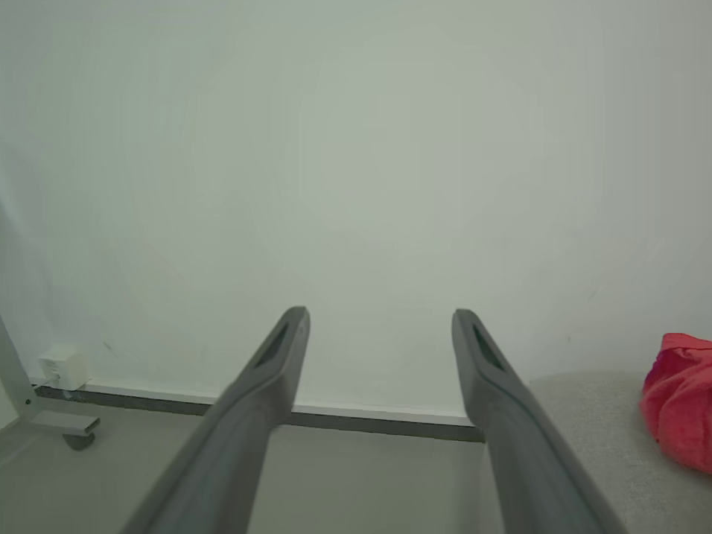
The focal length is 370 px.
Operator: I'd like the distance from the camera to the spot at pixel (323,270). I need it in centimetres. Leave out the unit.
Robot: 70.9
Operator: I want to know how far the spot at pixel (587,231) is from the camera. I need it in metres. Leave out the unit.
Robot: 0.566
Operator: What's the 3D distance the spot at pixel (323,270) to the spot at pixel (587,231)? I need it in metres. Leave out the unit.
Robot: 0.466
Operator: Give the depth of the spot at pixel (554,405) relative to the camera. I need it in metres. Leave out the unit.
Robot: 0.370
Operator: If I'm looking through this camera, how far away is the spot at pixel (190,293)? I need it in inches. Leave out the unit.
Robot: 31.6
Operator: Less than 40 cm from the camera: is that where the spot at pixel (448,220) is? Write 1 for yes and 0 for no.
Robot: 0
